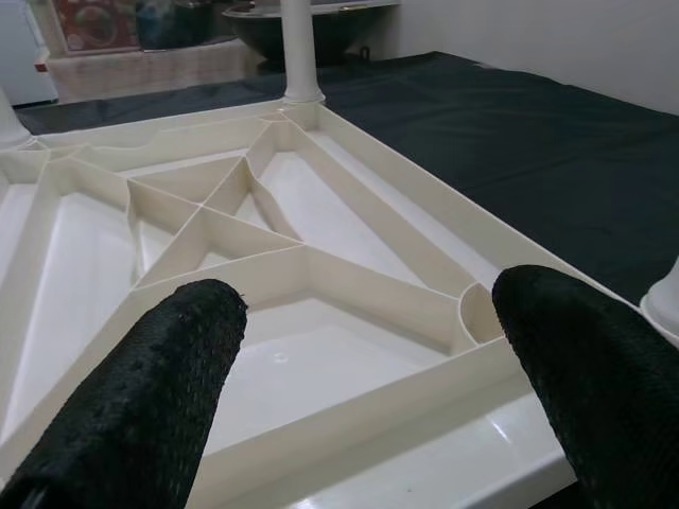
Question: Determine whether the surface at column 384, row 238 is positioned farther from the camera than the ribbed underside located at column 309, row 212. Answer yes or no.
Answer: No.

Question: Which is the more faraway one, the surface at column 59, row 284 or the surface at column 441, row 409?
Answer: The surface at column 59, row 284.

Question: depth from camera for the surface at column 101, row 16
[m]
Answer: 0.941 meters.

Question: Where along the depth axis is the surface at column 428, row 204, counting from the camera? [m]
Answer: 0.315 meters.

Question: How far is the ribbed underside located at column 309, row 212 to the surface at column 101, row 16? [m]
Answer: 0.929 meters.

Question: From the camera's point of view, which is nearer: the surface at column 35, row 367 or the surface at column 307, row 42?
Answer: The surface at column 35, row 367.

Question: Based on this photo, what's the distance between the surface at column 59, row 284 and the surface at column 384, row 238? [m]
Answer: 0.205 meters.

